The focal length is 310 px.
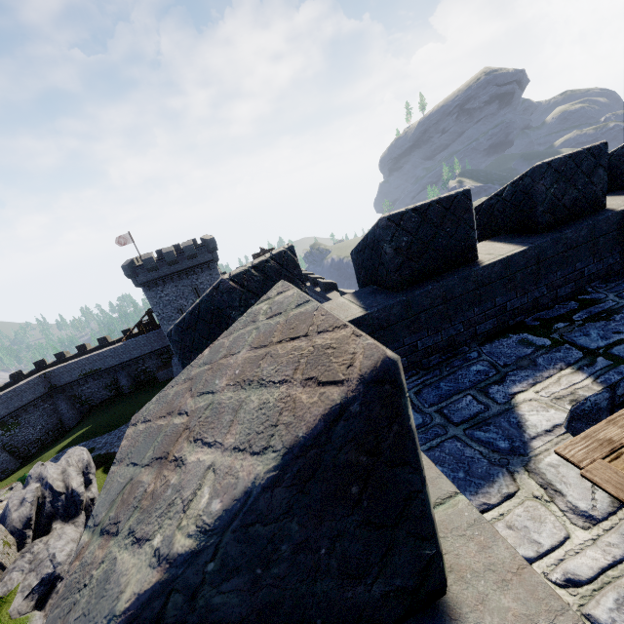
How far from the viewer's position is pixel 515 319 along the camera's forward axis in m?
4.48

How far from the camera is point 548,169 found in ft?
14.3

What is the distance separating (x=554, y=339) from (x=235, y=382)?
4.24 m

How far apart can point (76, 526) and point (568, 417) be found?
87.4ft

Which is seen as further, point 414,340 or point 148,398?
point 148,398

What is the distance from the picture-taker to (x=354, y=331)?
38.8 inches

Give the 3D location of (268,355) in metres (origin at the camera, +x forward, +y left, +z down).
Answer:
(1.28, 0.18, 0.18)

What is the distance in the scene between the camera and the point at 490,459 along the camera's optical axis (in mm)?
2660

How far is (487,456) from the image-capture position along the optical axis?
106 inches

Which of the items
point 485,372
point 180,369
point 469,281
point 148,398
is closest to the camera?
point 485,372

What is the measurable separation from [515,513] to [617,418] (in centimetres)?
132

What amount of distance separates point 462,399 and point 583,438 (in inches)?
40.6

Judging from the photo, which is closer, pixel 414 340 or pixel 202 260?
pixel 414 340

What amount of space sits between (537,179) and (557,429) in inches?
137

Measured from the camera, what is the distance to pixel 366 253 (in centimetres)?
448

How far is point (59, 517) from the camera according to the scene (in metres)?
19.5

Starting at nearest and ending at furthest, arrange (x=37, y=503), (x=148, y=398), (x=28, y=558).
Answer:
(x=28, y=558), (x=37, y=503), (x=148, y=398)

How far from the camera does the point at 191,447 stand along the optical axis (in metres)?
1.13

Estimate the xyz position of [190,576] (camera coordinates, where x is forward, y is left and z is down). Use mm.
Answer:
(767, 298, 651)

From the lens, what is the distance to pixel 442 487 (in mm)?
1476

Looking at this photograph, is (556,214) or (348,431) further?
(556,214)

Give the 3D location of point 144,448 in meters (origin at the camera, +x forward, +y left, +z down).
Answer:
(1.43, 0.77, 0.62)

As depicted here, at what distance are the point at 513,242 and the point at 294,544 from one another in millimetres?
5110
